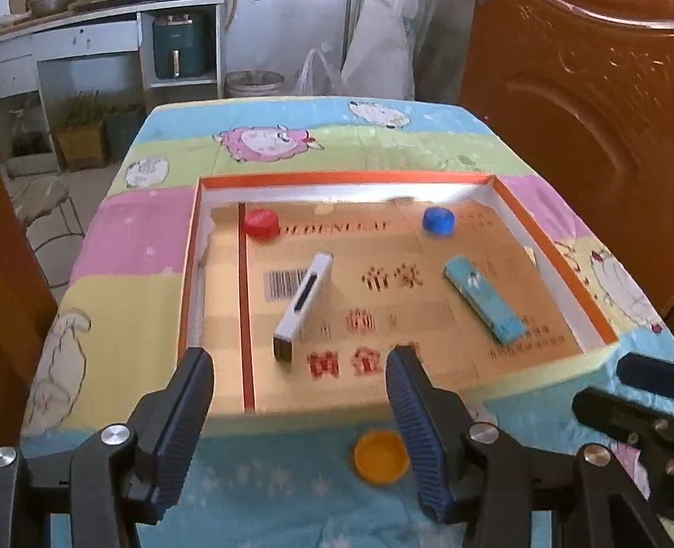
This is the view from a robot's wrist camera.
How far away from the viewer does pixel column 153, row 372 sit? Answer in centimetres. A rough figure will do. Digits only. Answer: 23
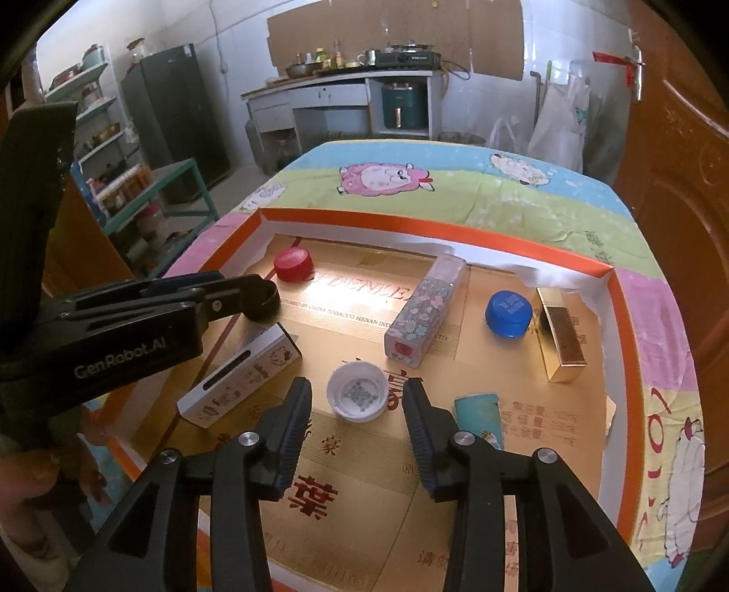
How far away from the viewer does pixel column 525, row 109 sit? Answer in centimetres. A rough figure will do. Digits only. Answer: 115
